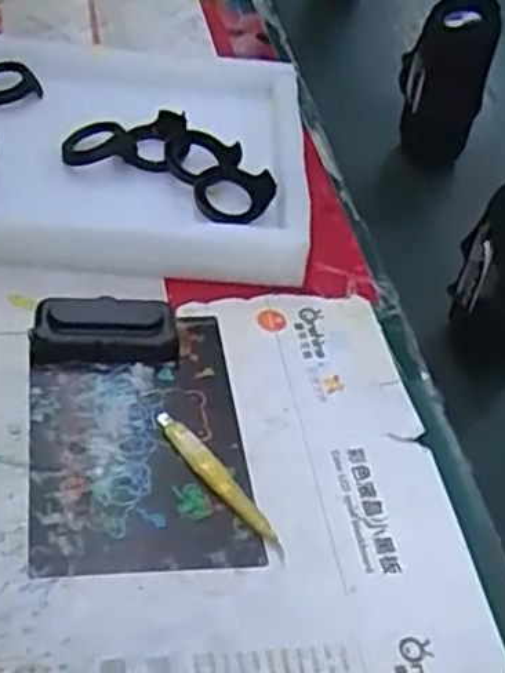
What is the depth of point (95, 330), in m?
0.613
